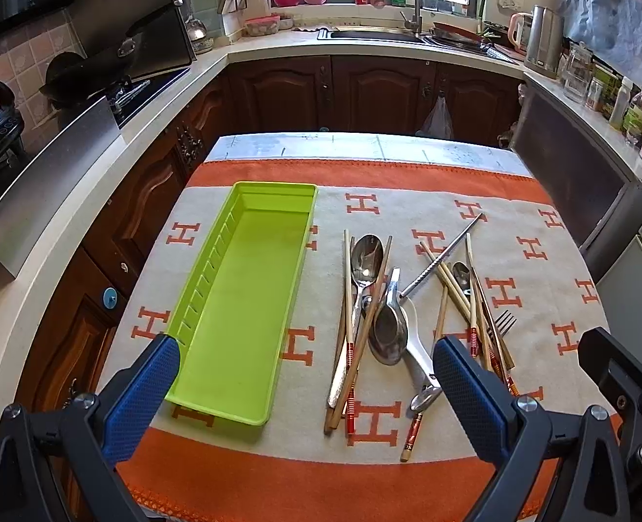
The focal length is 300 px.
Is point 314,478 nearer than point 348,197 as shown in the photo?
Yes

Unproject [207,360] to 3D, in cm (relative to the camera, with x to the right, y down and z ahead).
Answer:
(-11.8, 10.6, 29.0)

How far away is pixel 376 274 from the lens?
0.344 m

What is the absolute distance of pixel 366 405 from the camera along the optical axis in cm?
26.3

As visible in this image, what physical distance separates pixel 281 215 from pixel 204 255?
133mm

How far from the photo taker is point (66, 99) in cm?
47.7

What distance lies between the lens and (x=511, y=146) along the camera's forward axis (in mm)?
953

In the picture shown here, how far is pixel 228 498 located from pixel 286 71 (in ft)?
3.546

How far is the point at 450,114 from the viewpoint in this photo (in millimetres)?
951

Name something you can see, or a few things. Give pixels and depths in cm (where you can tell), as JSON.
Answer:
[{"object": "lime green tray", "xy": [236, 303], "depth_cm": 33.4}, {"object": "sink", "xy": [373, 36]}]

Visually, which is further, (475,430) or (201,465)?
(201,465)

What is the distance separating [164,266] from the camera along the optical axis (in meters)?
0.372

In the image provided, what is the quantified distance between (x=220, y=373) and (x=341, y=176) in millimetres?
347

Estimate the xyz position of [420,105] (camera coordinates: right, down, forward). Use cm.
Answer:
(36.5, -55.2, 94.0)

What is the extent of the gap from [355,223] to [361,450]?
284mm

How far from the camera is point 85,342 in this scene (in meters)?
0.352

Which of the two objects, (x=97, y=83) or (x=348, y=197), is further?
(x=97, y=83)

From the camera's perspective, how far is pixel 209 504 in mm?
197
